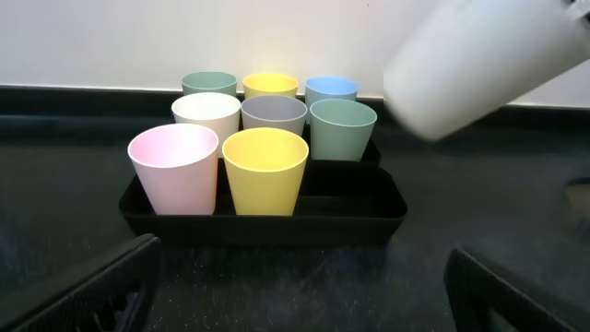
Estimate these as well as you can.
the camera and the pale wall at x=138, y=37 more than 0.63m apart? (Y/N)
N
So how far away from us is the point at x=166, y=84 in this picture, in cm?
48.0cm
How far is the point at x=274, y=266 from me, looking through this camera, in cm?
26.8cm
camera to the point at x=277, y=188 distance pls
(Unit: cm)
25.0cm
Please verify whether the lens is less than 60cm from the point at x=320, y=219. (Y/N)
Y
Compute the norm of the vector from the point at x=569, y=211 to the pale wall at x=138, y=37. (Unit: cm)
61.6cm
